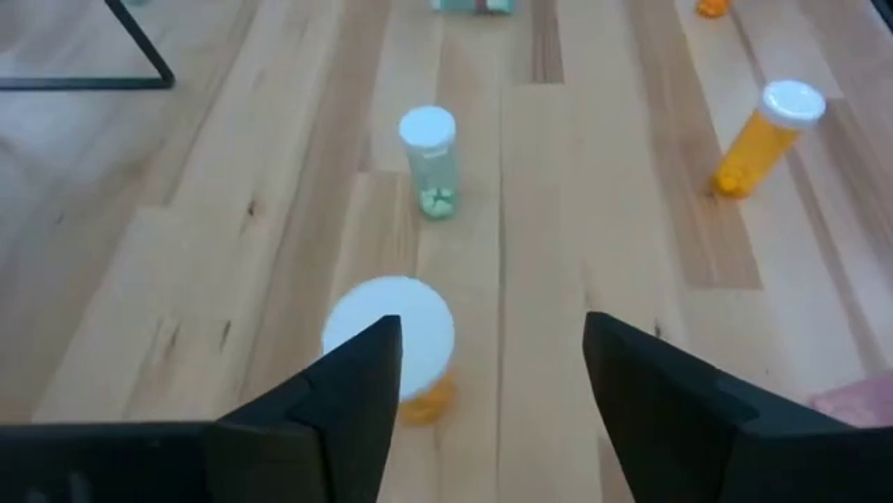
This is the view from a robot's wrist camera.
From the fingertips, how far forward (along the gripper axis) is the white cap at (791, 104)? Round it. Tell me briefly.
The white cap at (791, 104) is 5 in ahead.
For alignment with the white cap at (791, 104), would you move the gripper left or right? Tell me briefly.
Easy: right.
